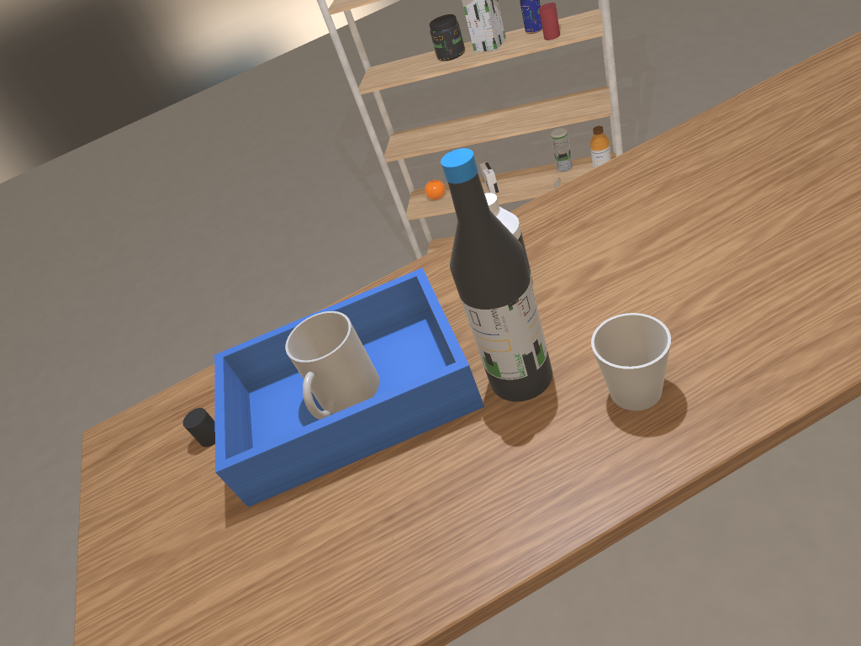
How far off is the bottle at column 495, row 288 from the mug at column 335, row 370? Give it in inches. approximately 9.2 in
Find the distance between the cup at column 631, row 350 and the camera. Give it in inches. approximately 26.9 in
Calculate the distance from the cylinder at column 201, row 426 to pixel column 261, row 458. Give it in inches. approximately 6.0 in
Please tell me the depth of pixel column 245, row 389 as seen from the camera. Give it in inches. approximately 33.6 in
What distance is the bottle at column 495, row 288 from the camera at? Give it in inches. approximately 23.8 in
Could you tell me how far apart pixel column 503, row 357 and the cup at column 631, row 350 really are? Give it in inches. approximately 5.6 in
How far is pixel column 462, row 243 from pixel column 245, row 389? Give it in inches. approximately 16.5 in
